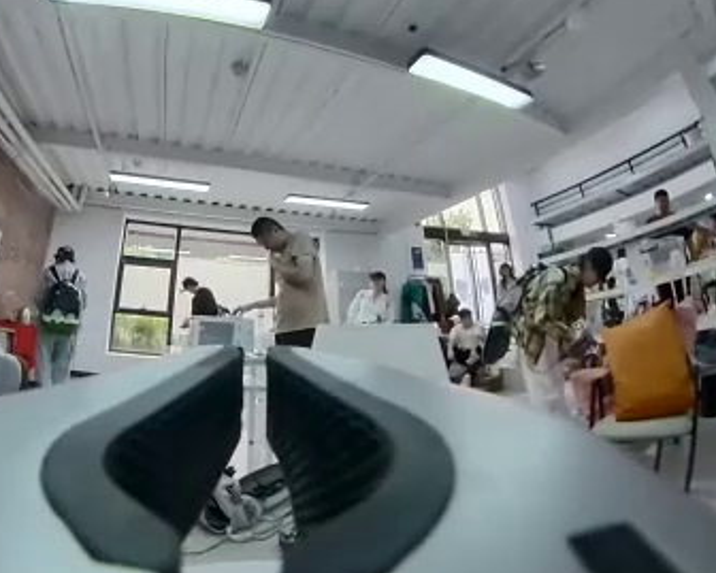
[request] How far does point (303, 101) lie from the point of view of this shot? Report lengths in meters. Answer in JSON.
[reply] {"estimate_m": 2.54}
[request] How far away from the viewer does point (472, 171) sit? Report lengths in meters. Answer in JSON.
[reply] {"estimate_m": 4.52}
[request] Point (454, 69) or point (288, 24), farther from camera? Answer in JSON.
[reply] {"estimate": "point (454, 69)"}
[request] Where along the depth axis is point (145, 141), counting from the camera? Report lengths in meters. Answer in JSON.
[reply] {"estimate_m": 2.71}
[request] How far away from the viewer does point (224, 150) sit? Report lengths in meters. Answer in JSON.
[reply] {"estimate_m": 3.19}
[request] Where along the depth axis is point (101, 11), counting from the camera? Report lengths in meters. Answer in JSON.
[reply] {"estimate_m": 1.10}
[request] If you stretched a string from point (288, 24) straight to point (224, 150), how long would it be? Report lengths in meters. Answer in JSON.
[reply] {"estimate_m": 1.99}
